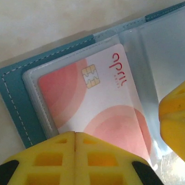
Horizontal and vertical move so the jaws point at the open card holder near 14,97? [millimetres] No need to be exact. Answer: Shift it 29 mm to the left and 24 mm up.
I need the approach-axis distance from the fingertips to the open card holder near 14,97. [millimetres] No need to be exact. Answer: Close to 5 mm.
